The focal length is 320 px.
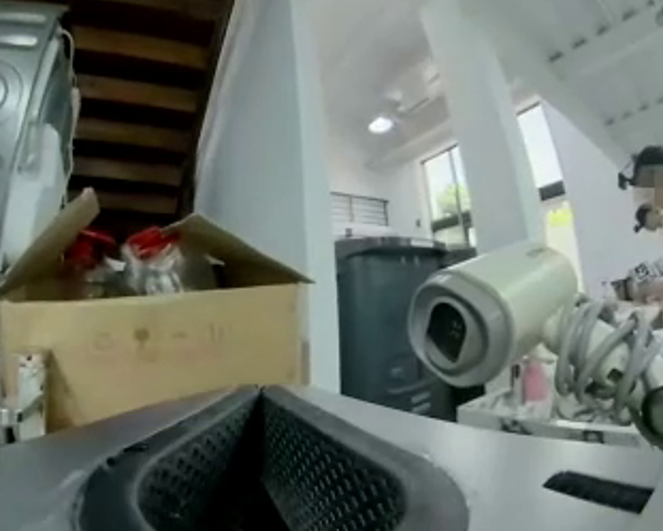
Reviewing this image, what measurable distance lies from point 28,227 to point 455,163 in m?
6.04

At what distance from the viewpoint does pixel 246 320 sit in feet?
1.77

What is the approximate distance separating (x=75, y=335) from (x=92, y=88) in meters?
1.69

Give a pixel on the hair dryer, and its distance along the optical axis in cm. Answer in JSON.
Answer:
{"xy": [499, 308], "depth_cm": 17.7}

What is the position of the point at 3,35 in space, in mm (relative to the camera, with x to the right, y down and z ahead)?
(-900, -653, 473)

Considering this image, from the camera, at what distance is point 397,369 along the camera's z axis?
1.16 metres

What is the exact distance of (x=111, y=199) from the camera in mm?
1852

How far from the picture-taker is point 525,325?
181mm

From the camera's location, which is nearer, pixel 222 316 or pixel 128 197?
pixel 222 316

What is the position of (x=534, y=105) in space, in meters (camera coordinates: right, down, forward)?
(3.616, -2.605, 4.978)

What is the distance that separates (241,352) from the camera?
538 millimetres

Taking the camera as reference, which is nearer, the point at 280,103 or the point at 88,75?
the point at 280,103

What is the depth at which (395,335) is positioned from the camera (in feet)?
3.87

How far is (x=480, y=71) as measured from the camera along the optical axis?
52.13 inches

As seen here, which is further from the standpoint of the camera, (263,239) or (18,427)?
(263,239)

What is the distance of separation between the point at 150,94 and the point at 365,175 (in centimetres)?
496.9

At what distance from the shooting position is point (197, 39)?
4.617 ft

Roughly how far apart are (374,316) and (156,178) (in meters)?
1.67
